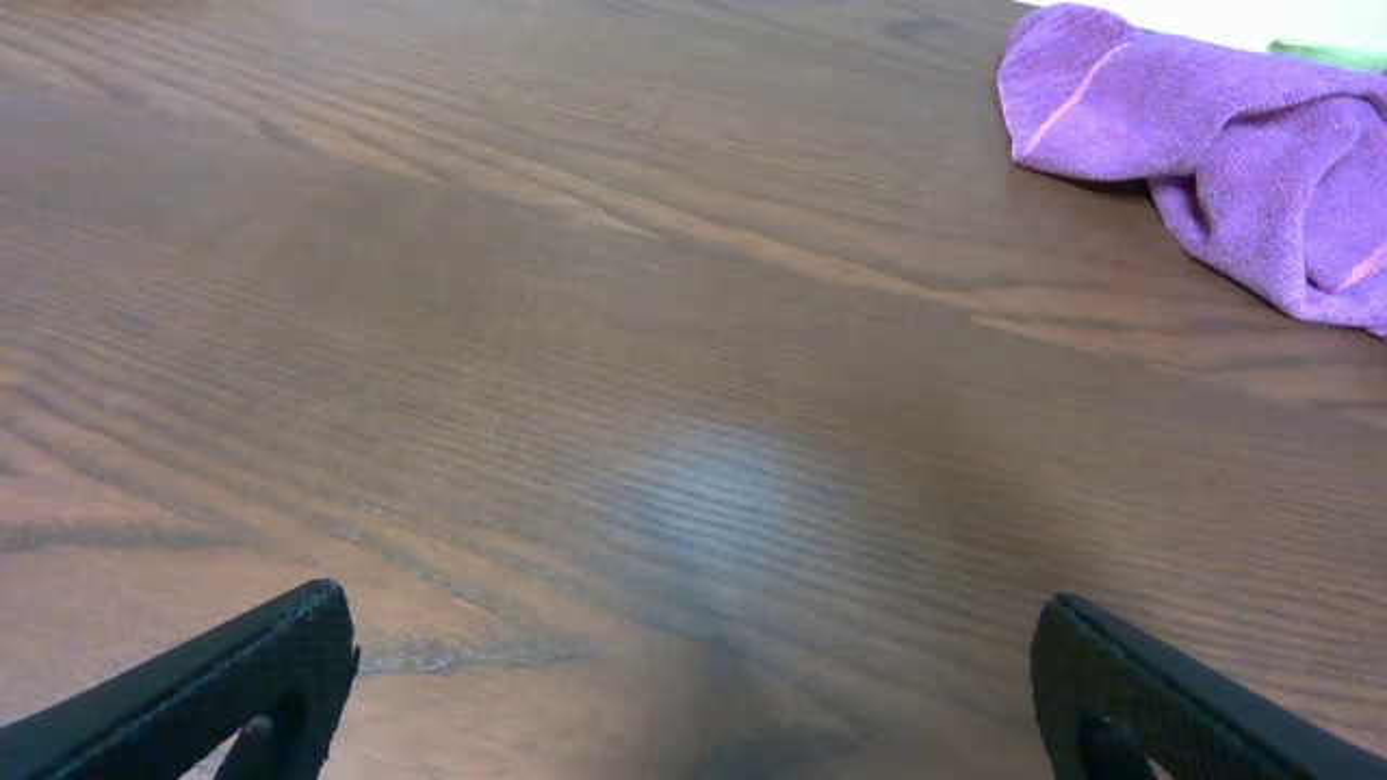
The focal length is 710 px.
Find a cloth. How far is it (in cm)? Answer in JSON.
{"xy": [1249, 131], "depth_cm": 31.2}
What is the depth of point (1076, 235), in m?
0.345
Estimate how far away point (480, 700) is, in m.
0.194
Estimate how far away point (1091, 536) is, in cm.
24.4
